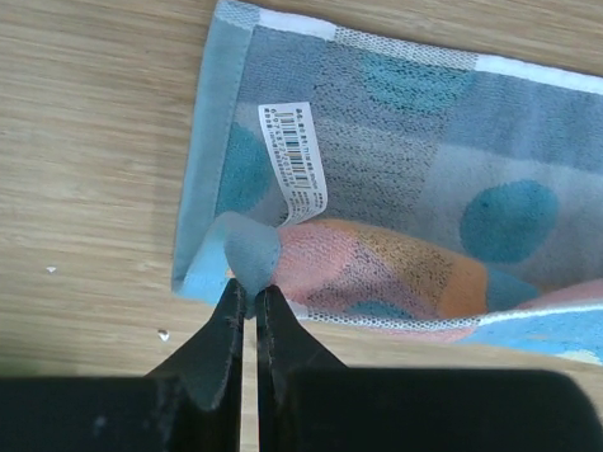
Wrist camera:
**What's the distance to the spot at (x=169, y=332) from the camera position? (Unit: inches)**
9.7 in.

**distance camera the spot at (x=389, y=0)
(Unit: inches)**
7.4 in.

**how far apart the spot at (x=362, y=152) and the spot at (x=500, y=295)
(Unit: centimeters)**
9.4 cm.

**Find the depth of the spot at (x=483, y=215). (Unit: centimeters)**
23.5 cm.

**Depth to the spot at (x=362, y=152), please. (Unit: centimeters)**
21.4 cm.

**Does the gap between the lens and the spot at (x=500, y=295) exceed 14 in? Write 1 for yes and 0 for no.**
0

